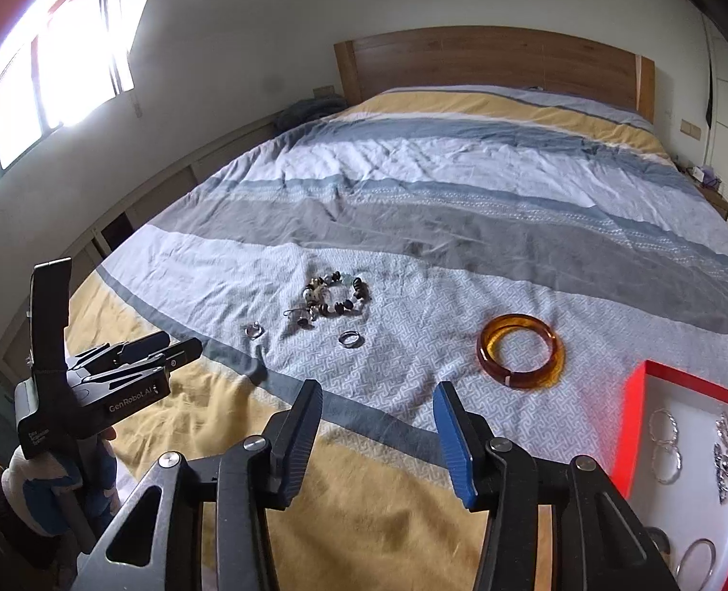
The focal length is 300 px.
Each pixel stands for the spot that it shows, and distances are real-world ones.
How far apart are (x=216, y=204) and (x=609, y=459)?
33.08 inches

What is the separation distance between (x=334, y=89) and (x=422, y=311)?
1.975 meters

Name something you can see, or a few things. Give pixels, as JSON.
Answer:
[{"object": "beaded bracelet", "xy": [335, 295]}, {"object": "sparkly chain", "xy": [726, 455]}, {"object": "red box", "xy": [632, 407]}, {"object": "amber bangle", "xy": [521, 351]}]

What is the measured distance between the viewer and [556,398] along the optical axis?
189 millimetres

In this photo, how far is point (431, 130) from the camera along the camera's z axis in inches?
32.70

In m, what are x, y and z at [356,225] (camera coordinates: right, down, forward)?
(-0.012, -0.104, 0.432)

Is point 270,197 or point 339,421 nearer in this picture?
point 339,421

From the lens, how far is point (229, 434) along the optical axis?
21.9 cm

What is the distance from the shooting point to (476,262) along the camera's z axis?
12.56 inches

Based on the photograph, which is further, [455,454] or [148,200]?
[148,200]

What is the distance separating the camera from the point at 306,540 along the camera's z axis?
0.147m

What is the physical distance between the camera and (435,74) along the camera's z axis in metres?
1.265

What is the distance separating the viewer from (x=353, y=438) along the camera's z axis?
0.204 meters

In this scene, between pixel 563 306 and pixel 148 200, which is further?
pixel 148 200

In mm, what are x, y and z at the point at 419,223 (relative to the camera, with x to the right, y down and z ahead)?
(78, -102, 403)

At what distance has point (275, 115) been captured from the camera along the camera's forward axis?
1674 mm

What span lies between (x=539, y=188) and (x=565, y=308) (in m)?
0.319

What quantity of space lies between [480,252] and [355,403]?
228 millimetres
